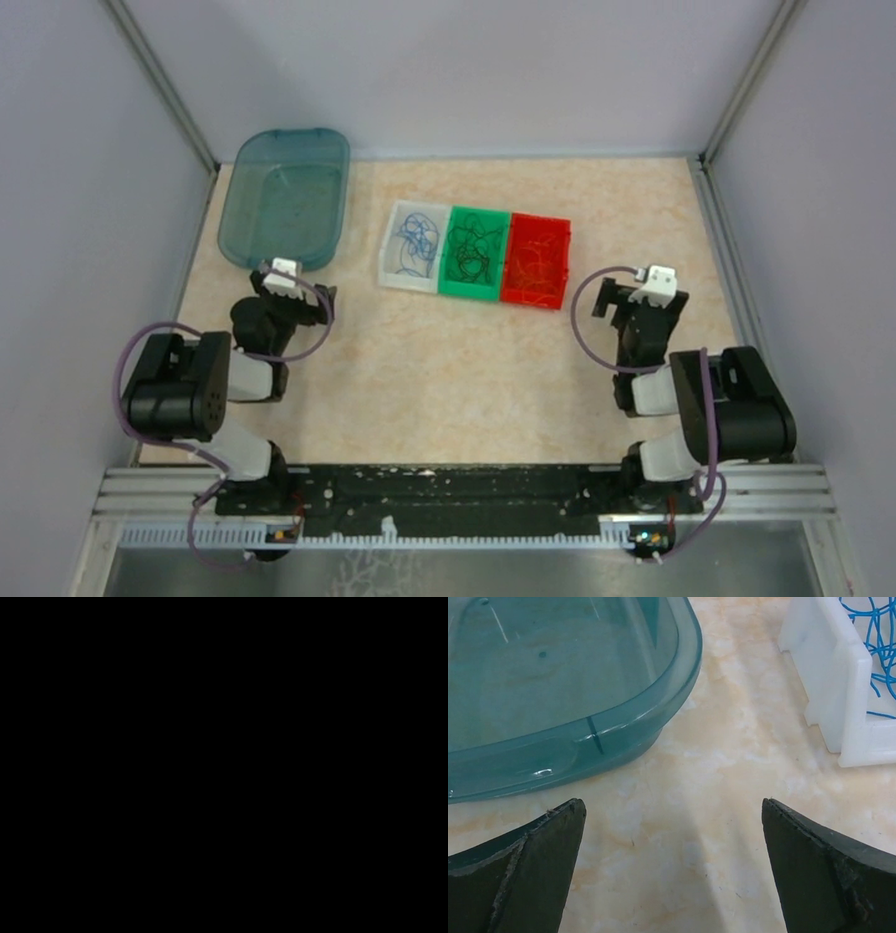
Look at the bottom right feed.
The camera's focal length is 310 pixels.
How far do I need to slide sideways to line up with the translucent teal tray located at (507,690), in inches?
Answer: left: 6.0 in
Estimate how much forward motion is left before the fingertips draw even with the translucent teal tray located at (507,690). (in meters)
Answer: 0.157 m
